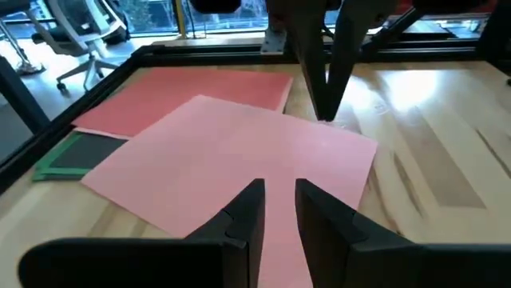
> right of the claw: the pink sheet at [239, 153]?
No.
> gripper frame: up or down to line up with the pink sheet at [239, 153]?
Down.
